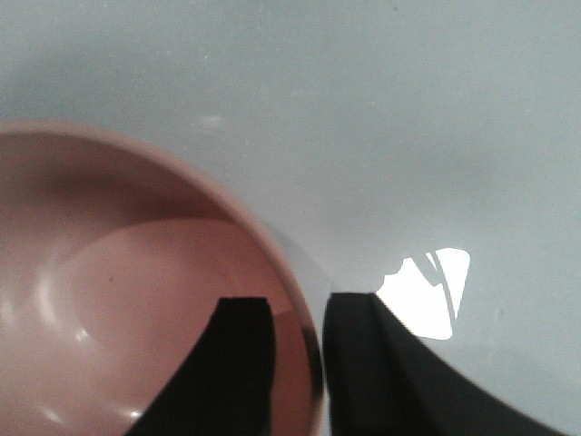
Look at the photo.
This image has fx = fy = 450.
Input: what is distance of point <542, 401> to the camera
Output: 0.166 m
Input: Let me know the depth of point <314, 124>.
Output: 0.156 m
Input: please estimate depth for point <457, 80>
Output: 0.149 m
